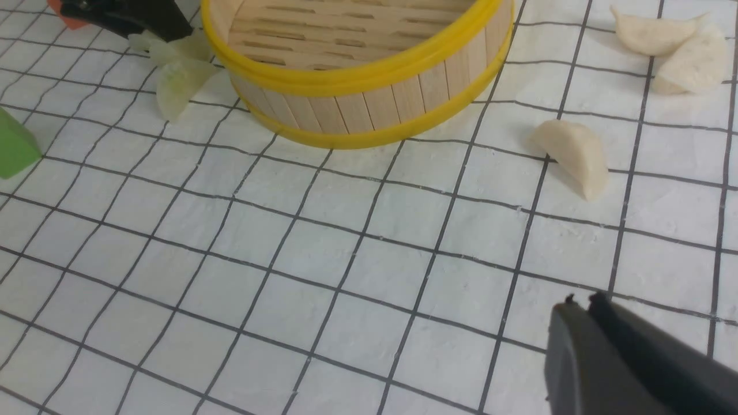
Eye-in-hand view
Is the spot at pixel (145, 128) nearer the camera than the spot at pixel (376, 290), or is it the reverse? spot at pixel (376, 290)
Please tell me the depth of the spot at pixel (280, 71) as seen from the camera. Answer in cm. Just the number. 32.5
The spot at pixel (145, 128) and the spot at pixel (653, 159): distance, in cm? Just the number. 37.4
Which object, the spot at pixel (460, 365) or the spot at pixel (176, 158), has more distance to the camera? spot at pixel (176, 158)
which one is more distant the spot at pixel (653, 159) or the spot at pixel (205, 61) spot at pixel (205, 61)
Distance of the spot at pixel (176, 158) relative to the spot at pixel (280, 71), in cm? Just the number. 12.9
